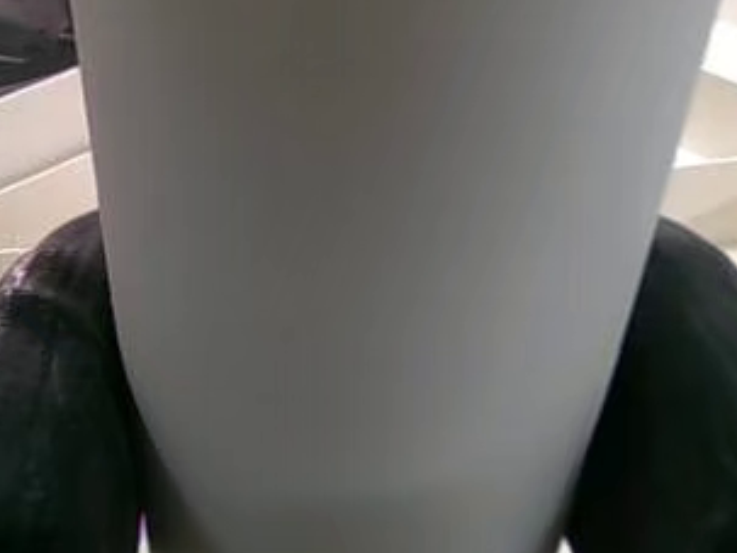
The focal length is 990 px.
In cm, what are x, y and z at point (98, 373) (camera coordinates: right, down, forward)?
(-1.8, 0.7, 6.6)

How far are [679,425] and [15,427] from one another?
0.136 feet

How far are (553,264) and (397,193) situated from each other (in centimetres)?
1.1

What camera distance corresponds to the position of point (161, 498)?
2.90 inches

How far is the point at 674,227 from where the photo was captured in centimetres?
7.7

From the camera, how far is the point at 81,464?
6.1cm

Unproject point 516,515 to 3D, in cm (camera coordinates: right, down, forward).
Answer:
(1.0, 1.6, 7.2)

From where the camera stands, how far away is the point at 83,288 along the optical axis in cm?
7.0

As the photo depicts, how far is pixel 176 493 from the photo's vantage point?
72 mm

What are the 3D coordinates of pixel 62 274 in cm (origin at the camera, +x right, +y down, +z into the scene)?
(-2.2, 0.0, 7.0)

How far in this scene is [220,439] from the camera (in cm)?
6.6

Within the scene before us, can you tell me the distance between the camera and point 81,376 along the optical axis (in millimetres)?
64

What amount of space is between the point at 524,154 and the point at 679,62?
0.011 meters

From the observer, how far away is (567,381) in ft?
0.219

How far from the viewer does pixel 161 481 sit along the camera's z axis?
0.073 m
